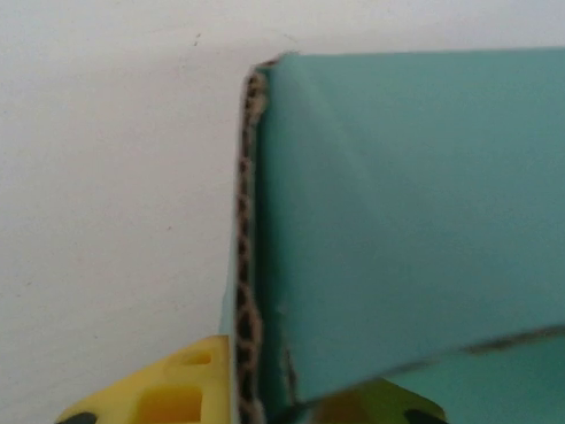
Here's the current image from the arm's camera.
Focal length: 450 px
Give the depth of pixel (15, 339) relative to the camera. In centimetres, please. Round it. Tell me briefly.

From where the picture was taken, pixel (15, 339) is about 12cm away.

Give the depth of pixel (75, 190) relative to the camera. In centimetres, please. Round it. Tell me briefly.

From where the picture was taken, pixel (75, 190) is about 14cm away.

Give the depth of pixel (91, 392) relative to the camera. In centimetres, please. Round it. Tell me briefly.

From where the picture was taken, pixel (91, 392) is about 12cm away.

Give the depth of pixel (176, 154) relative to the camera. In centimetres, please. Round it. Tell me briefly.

From where the picture was taken, pixel (176, 154) is about 15cm away.

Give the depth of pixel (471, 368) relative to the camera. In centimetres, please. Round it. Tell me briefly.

From where the picture was taken, pixel (471, 368) is about 15cm away.

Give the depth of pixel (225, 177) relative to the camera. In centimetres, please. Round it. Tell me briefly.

From where the picture was taken, pixel (225, 177) is about 15cm away.

